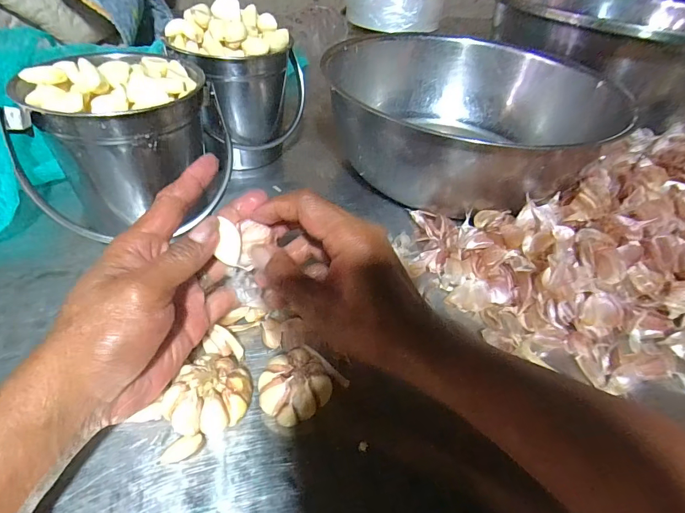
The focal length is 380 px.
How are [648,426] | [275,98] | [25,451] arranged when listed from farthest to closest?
[275,98] → [648,426] → [25,451]

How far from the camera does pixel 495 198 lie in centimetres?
37.0

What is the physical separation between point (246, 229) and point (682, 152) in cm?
44.0

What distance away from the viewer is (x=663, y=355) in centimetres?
29.6

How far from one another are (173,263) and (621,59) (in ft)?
2.153

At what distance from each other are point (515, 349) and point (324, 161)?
12.77 inches

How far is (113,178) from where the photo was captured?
319mm

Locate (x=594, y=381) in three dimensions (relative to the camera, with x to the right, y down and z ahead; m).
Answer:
(0.187, 0.093, 0.286)

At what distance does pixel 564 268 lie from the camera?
11.64 inches

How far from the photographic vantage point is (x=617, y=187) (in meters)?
0.376

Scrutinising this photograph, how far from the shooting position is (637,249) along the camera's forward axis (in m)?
0.318

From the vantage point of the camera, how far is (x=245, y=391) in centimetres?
25.0

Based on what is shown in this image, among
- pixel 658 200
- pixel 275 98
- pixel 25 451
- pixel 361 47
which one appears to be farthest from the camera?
pixel 361 47

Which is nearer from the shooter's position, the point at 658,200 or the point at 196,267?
the point at 196,267

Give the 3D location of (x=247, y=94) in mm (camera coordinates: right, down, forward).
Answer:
(-105, -179, 424)

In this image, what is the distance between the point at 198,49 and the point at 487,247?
0.332 metres

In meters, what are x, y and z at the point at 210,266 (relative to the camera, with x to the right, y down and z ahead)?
(-0.088, 0.007, 0.254)

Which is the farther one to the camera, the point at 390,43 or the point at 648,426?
the point at 390,43

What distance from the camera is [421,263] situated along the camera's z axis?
35.7 cm

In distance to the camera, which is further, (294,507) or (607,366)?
(607,366)

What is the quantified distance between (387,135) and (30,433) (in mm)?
369

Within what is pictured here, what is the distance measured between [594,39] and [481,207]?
38.8cm

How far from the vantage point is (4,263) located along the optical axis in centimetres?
33.1
